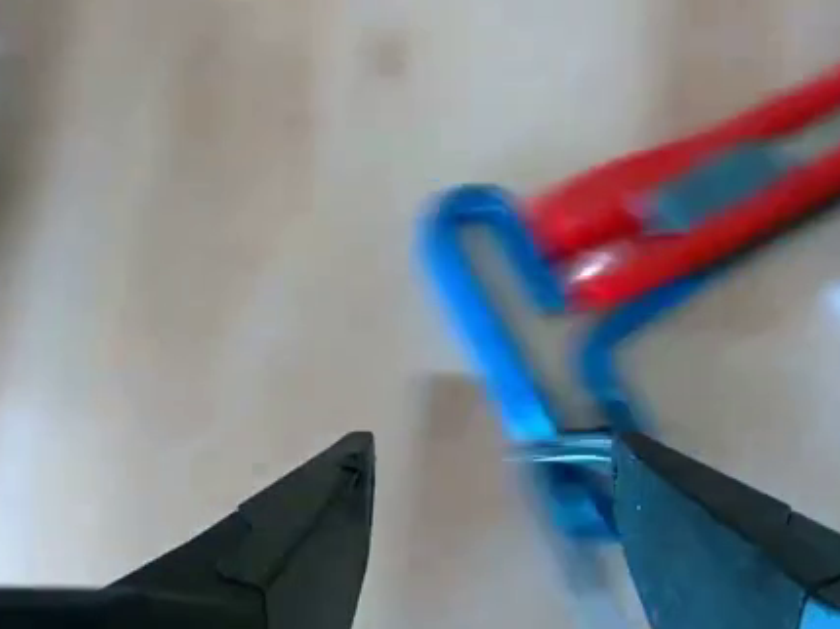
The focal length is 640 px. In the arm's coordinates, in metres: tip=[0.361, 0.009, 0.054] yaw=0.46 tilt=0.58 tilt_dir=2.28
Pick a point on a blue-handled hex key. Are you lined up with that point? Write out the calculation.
Blue-handled hex key: pixel (503, 366)
Going straight down, the gripper lands at: (520, 471)
Error right in the picture ≈ -0.003 m
Error up in the picture ≈ 0.027 m
Picture right, in the arm's axes = (cos(yaw), sin(yaw)) = (cos(0.46), sin(0.46)) = (0.896, 0.444)
Picture up, in the arm's axes = (-sin(yaw), cos(yaw)) = (-0.444, 0.896)
Move = error right × picture right + error up × picture up = -0.003 × (0.896, 0.444) + 0.027 × (-0.444, 0.896) = (-0.015, 0.023) m
New position = tip + move = (0.361, 0.009) + (-0.015, 0.023) = (0.346, 0.032) m
Length of the move = √((-0.015)² + 0.023²) = 0.027 m
Lined up (within 0.02 m)? 0.027 ≥ 0.02, so no
